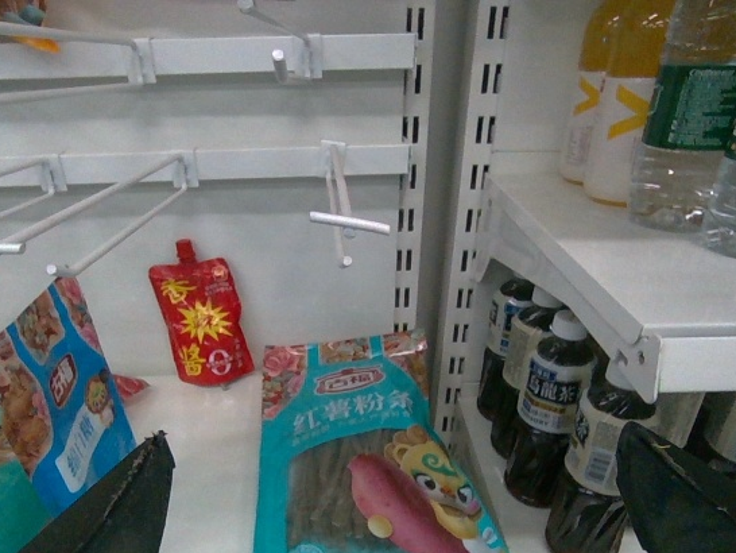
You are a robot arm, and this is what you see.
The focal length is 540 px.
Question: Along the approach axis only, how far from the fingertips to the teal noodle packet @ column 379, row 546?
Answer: Looks like 19.3 cm.

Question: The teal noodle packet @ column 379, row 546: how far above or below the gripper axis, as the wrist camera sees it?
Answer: About 27.1 cm down.

